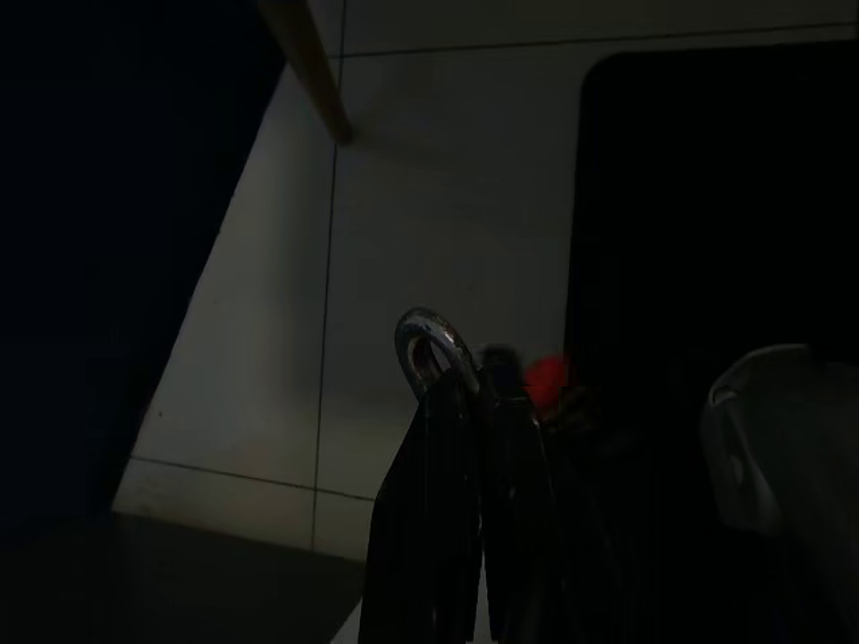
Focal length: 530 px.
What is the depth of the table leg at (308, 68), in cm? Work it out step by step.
Real size: about 3.7 cm
Edge pixels: (295, 76), (328, 58)
Size in the image = sqrt((328 - 295)^2 + (76 - 58)^2) = 38 px
Distance = focal length * real size / size in the image = 530 * 3.7 / 38 = 51.6 cm
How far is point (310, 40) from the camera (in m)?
0.475
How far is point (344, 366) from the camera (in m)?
0.673
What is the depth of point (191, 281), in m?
0.719
